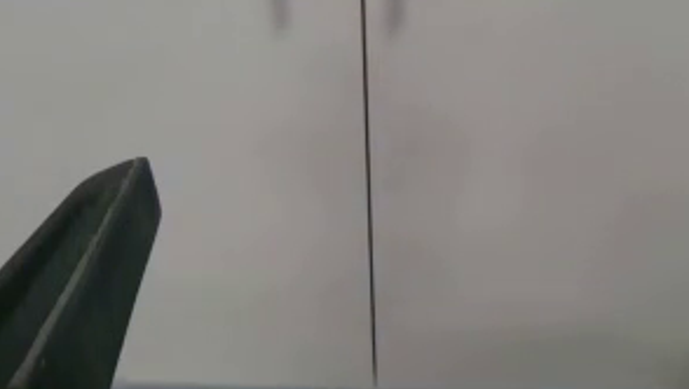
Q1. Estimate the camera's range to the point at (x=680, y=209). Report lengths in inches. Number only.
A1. 24.1

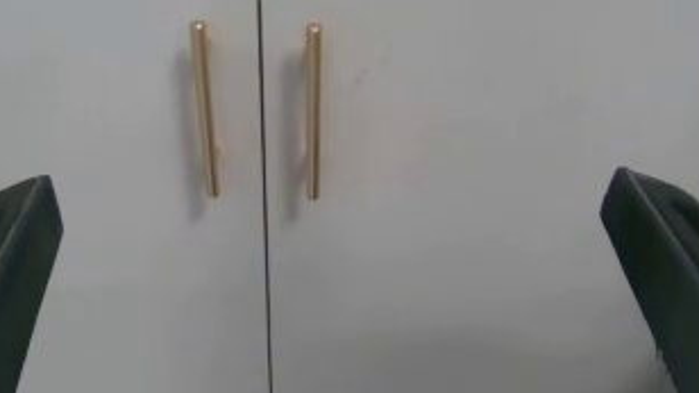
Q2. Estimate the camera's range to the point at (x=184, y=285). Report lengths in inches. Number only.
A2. 26.2

